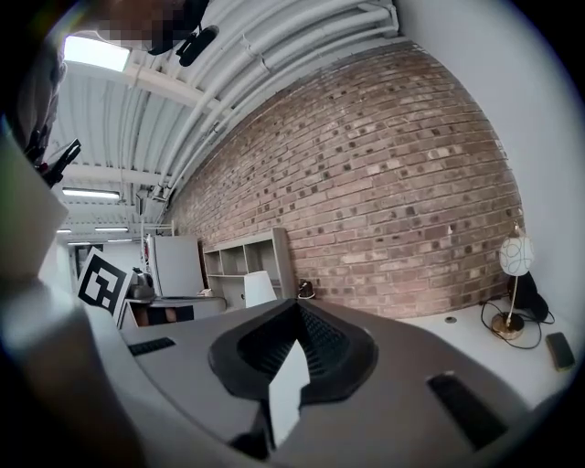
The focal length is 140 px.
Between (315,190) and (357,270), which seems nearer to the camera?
(357,270)

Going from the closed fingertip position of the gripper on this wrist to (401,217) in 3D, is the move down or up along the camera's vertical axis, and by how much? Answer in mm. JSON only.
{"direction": "up", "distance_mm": 126}

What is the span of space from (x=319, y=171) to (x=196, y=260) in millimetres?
1565

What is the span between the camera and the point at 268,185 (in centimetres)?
93.2

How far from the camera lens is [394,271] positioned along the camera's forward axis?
560 mm

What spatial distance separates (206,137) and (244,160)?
72.8cm

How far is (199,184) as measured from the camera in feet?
5.102

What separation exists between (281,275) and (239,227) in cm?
61.3

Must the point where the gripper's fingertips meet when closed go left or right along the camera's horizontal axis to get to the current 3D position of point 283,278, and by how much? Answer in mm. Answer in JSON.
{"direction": "left", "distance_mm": 66}

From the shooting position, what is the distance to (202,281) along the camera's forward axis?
1.377 meters

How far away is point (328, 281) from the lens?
72.7 centimetres

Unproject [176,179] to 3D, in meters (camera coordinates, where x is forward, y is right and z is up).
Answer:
(1.658, -1.834, 0.819)

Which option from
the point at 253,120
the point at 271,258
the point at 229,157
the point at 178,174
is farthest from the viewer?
the point at 178,174

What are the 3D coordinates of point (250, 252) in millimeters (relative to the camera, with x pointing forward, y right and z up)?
(883, -303, -129)

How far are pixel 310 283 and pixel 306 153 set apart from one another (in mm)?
758

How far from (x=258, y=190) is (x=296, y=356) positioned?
101.8 centimetres

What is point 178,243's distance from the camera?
48.55 inches

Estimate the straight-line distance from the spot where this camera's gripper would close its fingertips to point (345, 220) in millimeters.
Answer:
634

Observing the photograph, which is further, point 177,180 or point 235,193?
point 177,180

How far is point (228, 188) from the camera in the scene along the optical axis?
1.192 metres

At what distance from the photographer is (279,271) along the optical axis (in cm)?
72.3

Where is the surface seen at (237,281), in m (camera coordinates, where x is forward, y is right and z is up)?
(1.086, -0.505, -0.413)

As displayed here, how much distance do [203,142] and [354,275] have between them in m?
1.919

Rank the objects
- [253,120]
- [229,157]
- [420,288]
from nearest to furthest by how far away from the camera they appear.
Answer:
[420,288]
[253,120]
[229,157]

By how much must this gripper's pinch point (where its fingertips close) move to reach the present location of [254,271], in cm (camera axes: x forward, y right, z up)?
(77.6, -27.4, -19.8)

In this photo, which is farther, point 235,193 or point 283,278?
point 235,193

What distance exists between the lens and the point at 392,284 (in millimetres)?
562
